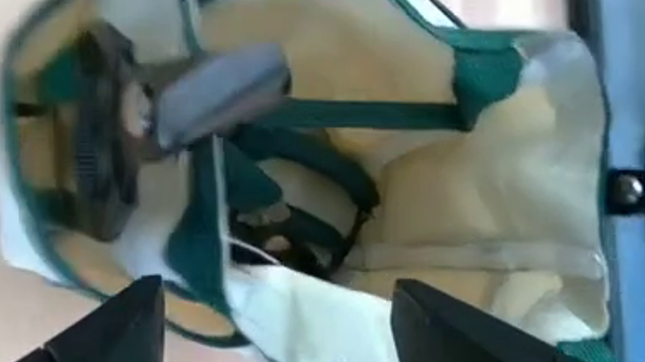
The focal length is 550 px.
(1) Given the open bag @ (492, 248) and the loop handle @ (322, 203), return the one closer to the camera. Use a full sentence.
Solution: Between the open bag @ (492, 248) and the loop handle @ (322, 203), the one closer to the camera is the open bag.
